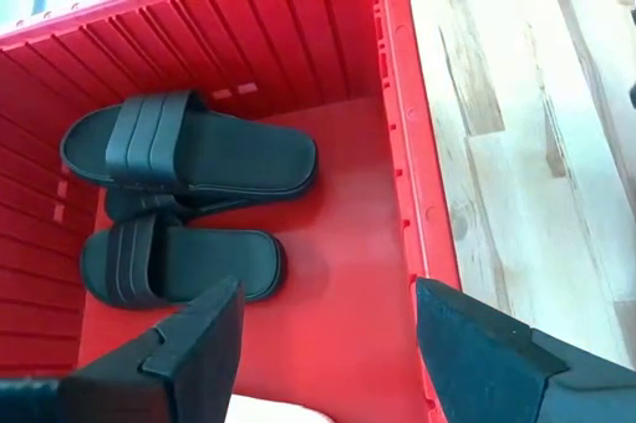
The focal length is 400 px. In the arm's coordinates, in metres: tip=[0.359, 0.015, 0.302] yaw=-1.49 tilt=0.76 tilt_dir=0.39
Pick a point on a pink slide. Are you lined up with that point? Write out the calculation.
Pink slide: at (276, 422)
Going straight down, the gripper lands at: (401, 359)
Offset right in the image ≈ -0.122 m
Offset up in the image ≈ -0.056 m
Image right, in the arm's axes = (cos(yaw), sin(yaw)) = (cos(-1.49), sin(-1.49)) = (0.081, -0.997)
Image up, in the arm's axes = (-sin(yaw), cos(yaw)) = (0.997, 0.081)
Move = offset right · image right + offset up · image up = -0.122 · (0.081, -0.997) + (-0.056) · (0.997, 0.081) = (-0.066, 0.117) m
Target = tip + move = (0.359, 0.015) + (-0.066, 0.117) = (0.293, 0.132) m
Length of the move = √((-0.066)² + 0.117²) = 0.134 m
Lined up (within 0.02 m)? 0.134 ≥ 0.02, so no
